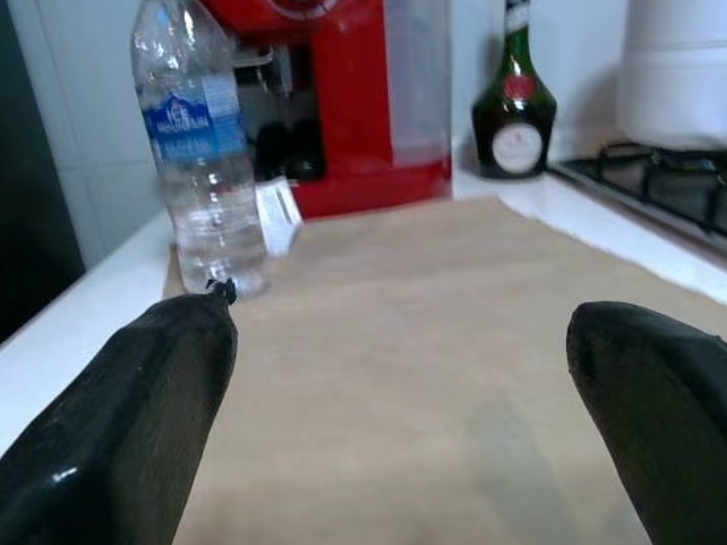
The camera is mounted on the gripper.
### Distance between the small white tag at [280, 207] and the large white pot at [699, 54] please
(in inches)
about 16.1 in

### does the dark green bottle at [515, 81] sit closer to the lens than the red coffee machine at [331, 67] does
no

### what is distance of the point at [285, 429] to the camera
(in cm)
about 23.4 cm

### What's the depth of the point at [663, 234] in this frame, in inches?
about 16.2 in

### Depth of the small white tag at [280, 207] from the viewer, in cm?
about 47.1 cm

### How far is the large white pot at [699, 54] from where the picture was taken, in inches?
about 19.3 in

